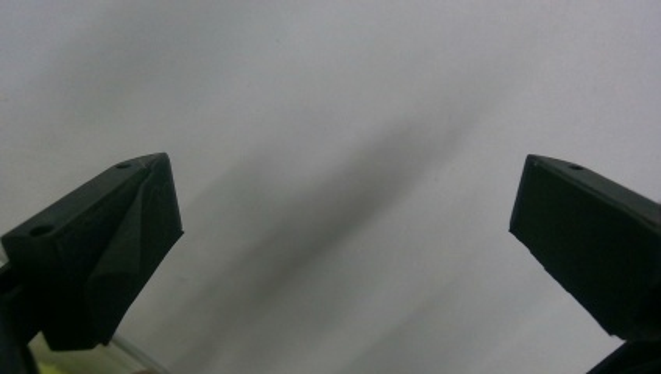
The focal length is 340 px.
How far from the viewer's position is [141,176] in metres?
0.073

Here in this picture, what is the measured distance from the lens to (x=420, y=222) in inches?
5.35

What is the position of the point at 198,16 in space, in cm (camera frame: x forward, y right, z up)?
(10.7, -4.2, 5.5)

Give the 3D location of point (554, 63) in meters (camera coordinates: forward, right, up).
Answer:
(0.129, 0.086, 0.048)

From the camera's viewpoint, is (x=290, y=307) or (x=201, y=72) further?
(x=290, y=307)

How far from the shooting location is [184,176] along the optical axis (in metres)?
0.118

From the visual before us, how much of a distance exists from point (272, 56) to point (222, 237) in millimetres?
67

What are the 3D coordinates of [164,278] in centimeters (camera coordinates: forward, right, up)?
(12.6, -6.2, -3.4)

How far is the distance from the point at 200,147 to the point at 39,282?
0.070 meters

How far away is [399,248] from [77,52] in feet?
0.428

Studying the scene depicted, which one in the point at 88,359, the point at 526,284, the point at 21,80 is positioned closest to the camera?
the point at 21,80

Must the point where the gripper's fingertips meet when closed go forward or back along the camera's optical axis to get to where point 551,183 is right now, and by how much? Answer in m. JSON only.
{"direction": "back", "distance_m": 0.029}

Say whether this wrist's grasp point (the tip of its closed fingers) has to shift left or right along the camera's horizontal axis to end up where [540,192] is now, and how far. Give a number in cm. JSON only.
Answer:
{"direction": "right", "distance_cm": 4.7}

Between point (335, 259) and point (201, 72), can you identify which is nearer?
point (201, 72)

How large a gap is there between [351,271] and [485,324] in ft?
0.230

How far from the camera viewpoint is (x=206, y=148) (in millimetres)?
117

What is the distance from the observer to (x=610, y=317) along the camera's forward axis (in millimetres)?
67

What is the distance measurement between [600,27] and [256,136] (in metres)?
0.136

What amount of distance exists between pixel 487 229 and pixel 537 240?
0.058 m

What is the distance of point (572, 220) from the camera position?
7.4cm

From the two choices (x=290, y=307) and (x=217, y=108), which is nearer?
(x=217, y=108)

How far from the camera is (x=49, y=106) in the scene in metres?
0.107

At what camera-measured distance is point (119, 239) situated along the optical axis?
6.5 centimetres

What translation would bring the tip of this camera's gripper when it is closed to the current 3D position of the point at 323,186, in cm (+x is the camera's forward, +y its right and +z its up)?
(1.9, -0.7, -0.4)

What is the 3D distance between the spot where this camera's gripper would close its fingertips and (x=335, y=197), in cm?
2.2

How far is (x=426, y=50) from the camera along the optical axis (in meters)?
0.120

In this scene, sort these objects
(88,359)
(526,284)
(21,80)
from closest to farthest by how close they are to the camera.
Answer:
1. (21,80)
2. (88,359)
3. (526,284)
